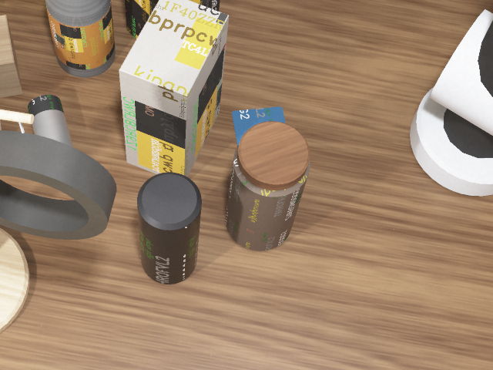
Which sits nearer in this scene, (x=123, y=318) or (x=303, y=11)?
(x=123, y=318)

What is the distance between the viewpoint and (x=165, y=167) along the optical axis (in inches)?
33.72

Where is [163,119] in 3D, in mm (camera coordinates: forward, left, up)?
(776, 73, 58)

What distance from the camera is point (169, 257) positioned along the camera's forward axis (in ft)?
2.503

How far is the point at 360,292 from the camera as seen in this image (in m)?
0.839

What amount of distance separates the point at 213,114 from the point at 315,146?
0.111m

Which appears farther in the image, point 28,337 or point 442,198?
point 442,198

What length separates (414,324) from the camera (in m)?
0.829

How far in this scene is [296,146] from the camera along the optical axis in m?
0.738

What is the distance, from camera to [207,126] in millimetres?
878

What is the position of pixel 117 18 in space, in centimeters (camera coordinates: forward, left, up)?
(95.9, 14.1, 18.1)

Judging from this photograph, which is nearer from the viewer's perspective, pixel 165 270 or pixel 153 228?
pixel 153 228

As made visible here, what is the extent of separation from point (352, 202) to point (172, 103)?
233 millimetres

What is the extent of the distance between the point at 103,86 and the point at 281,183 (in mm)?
283

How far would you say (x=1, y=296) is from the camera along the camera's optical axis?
794mm

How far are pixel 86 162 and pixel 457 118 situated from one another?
442 millimetres

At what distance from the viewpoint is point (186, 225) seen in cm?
71.3

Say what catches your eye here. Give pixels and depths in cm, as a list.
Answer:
- can [169,227]: 70.9 cm
- box [172,85]: 73.0 cm
